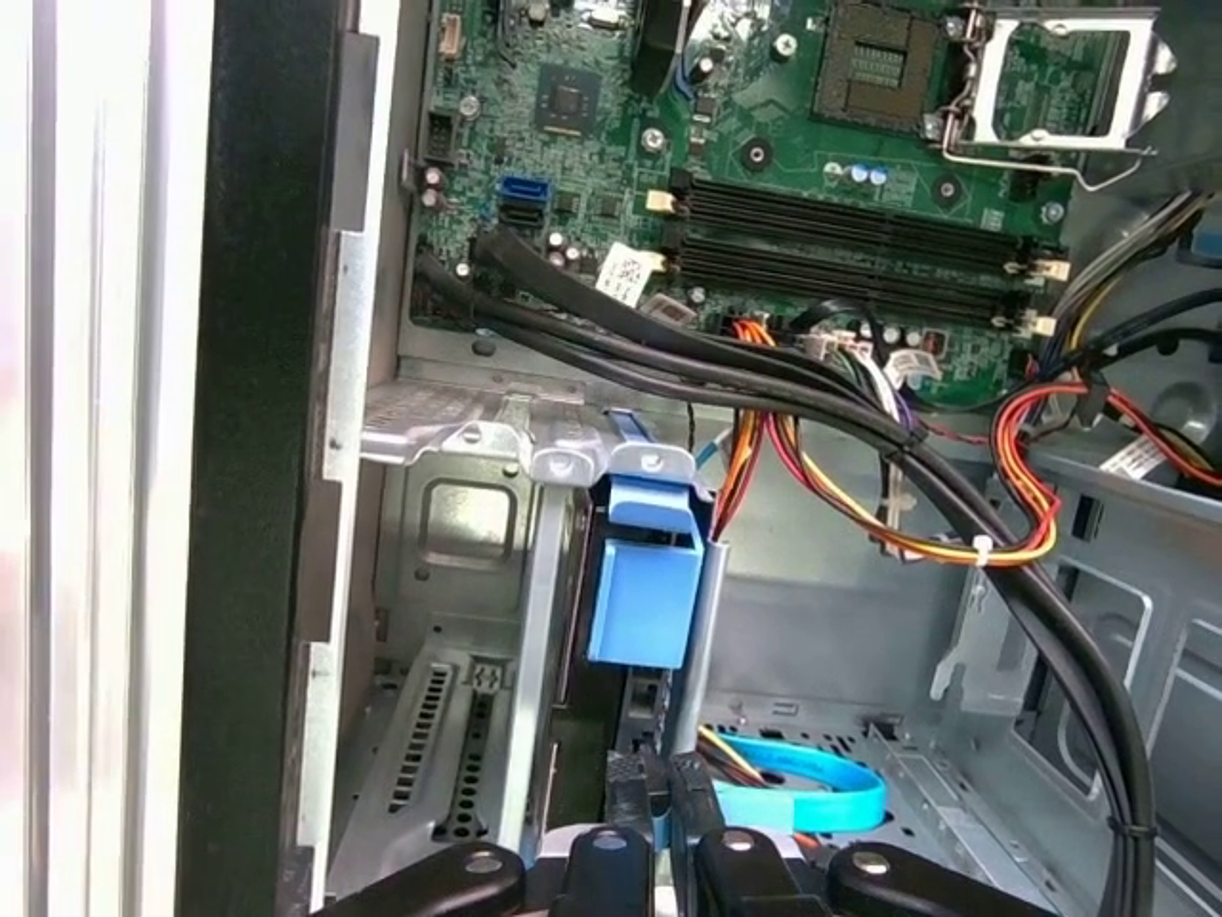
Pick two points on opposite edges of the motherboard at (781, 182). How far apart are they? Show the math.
Actual size ≈ 24.2 cm
Edges: (421, 139), (1061, 217)
Size in the image = √((1061 - 421)² + (217 - 139)²) = 645 px
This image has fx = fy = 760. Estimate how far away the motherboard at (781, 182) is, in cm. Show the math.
Depth = focal length · actual size / size in the image = 760 · 24.2 / 645 = 28.5 cm
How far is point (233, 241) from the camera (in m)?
0.123
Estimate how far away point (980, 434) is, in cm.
30.4
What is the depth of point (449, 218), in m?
0.270
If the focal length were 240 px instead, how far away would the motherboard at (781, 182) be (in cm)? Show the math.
Depth = focal length · actual size / size in the image = 240 · 24.2 / 645 = 9.0 cm
